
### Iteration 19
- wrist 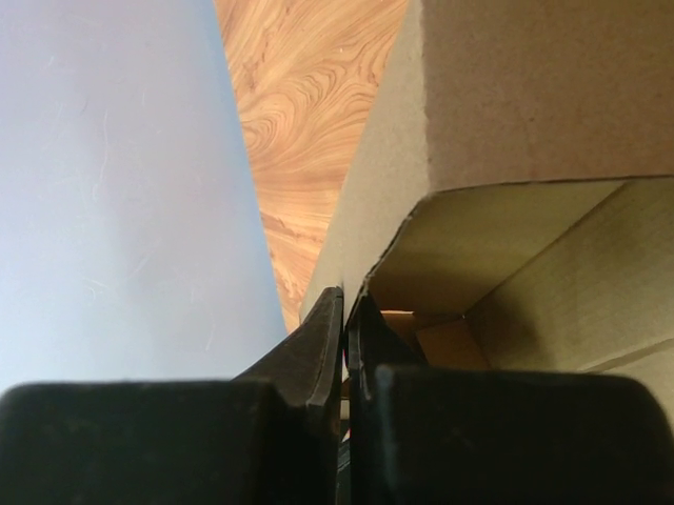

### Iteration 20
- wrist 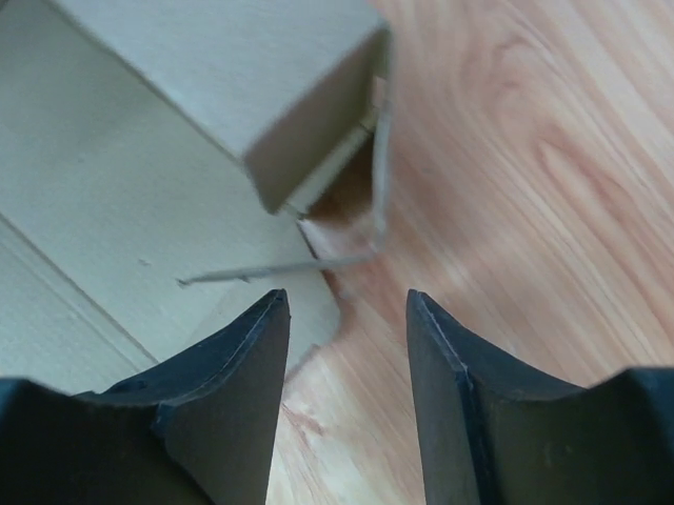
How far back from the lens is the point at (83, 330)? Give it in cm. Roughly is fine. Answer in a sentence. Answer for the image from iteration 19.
The point at (83, 330) appears at a camera distance of 64 centimeters.

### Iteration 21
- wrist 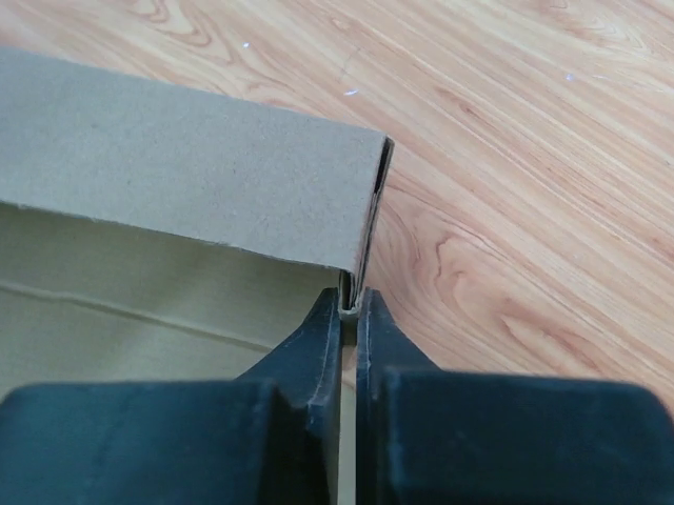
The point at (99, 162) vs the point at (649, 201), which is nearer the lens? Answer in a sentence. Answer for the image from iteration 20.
Measured from the camera, the closer of the point at (99, 162) and the point at (649, 201) is the point at (649, 201).

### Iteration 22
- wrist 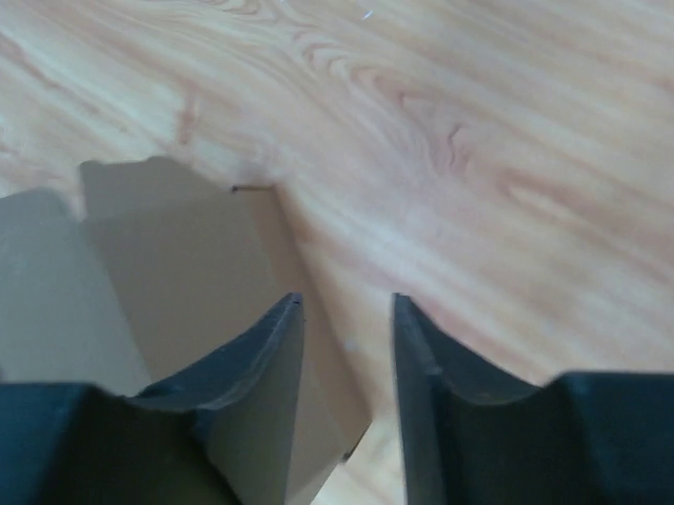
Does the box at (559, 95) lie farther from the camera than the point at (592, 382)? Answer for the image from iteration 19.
Yes.

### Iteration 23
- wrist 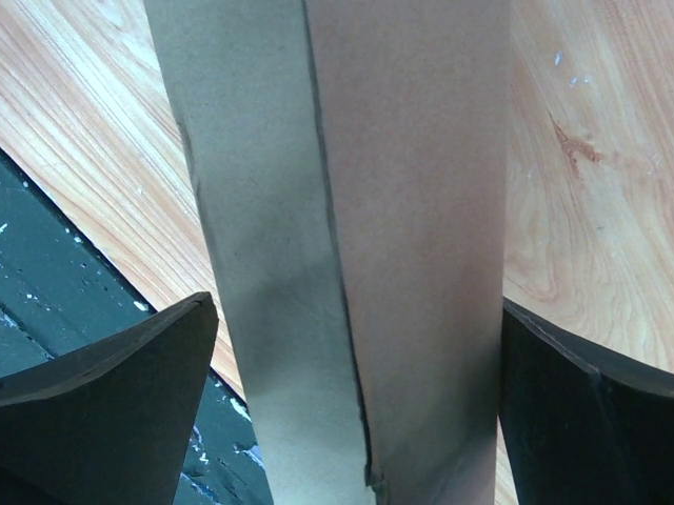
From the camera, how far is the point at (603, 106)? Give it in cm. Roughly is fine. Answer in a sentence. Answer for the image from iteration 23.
Measured from the camera, the point at (603, 106) is 17 centimeters away.

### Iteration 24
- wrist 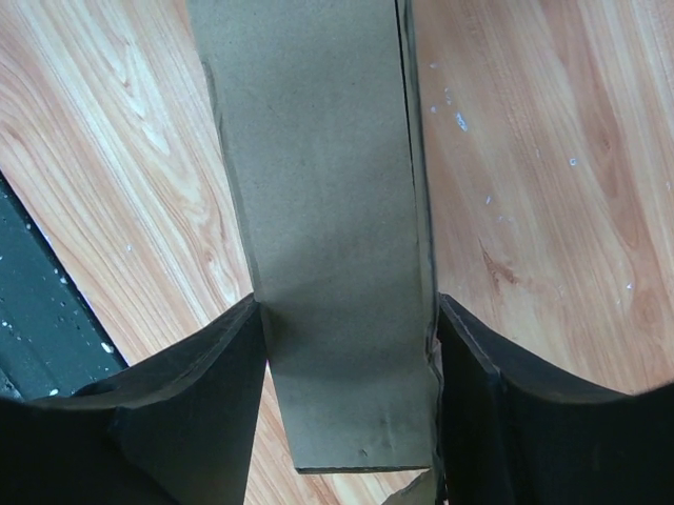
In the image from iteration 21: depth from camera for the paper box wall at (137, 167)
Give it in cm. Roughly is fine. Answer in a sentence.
Looking through the camera, the paper box wall at (137, 167) is about 12 centimeters away.
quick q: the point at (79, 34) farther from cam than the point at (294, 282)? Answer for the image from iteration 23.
Yes.
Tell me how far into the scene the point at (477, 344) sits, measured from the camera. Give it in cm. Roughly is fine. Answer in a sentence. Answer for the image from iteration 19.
The point at (477, 344) has a depth from the camera of 24 centimeters.
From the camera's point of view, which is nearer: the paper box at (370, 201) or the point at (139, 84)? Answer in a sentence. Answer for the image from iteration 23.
Of the two, the paper box at (370, 201) and the point at (139, 84), the one nearest the camera is the paper box at (370, 201).
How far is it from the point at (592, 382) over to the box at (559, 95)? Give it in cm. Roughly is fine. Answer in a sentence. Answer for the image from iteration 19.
The distance of the point at (592, 382) from the box at (559, 95) is about 7 centimeters.
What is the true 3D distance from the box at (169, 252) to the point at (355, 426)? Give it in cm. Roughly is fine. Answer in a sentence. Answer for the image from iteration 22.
The real-world distance between the box at (169, 252) and the point at (355, 426) is approximately 16 centimeters.
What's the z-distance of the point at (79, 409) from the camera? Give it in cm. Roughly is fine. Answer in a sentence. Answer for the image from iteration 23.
Looking through the camera, the point at (79, 409) is about 7 centimeters away.
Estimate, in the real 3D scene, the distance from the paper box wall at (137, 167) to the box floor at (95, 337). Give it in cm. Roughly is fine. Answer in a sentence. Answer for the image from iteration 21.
The estimated distance from the box floor at (95, 337) to the paper box wall at (137, 167) is 10 centimeters.
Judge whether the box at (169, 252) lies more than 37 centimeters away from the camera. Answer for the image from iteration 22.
No.
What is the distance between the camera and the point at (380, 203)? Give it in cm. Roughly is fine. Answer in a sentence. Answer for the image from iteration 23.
The depth of the point at (380, 203) is 9 centimeters.
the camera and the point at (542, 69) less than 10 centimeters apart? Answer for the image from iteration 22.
No.
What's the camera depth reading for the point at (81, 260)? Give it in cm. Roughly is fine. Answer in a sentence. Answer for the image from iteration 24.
The distance from the camera to the point at (81, 260) is 23 centimeters.
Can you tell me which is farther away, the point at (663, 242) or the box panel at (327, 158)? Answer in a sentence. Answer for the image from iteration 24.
Of the point at (663, 242) and the box panel at (327, 158), the camera is farther from the point at (663, 242).
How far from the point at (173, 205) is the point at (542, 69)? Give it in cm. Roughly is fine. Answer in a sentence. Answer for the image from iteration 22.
The point at (542, 69) and the point at (173, 205) sit about 22 centimeters from each other.
